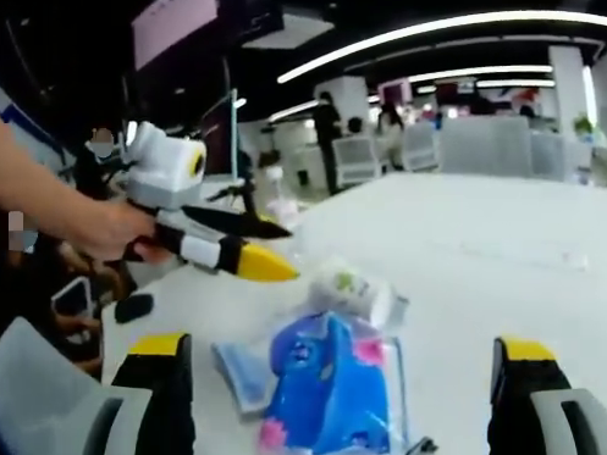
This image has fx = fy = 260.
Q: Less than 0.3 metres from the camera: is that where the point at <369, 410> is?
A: yes
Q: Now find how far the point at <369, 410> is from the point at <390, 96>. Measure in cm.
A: ~361.2 centimetres
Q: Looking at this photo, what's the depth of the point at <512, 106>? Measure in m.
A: ~3.537 metres
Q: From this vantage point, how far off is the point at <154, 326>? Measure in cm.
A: ~36.5 centimetres
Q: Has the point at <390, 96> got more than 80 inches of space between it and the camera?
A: yes
